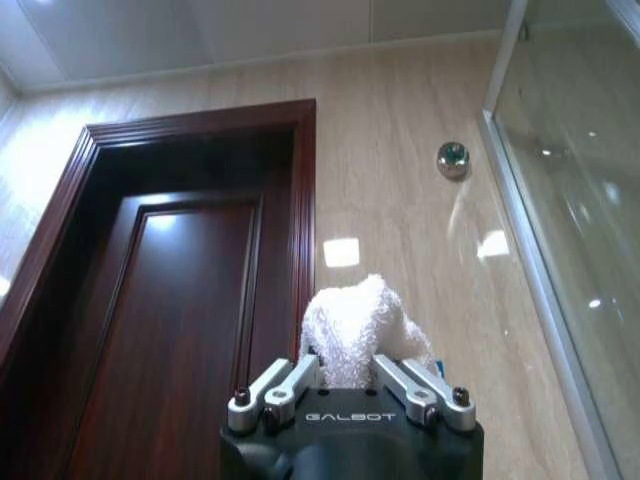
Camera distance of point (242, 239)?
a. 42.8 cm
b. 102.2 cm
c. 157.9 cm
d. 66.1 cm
b

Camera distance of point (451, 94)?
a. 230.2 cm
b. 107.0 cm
b

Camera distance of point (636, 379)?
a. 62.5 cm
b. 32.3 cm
a

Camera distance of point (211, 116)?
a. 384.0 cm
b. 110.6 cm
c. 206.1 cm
b

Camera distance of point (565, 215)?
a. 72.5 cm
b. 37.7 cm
a

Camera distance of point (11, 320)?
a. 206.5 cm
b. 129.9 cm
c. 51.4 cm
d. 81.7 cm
d

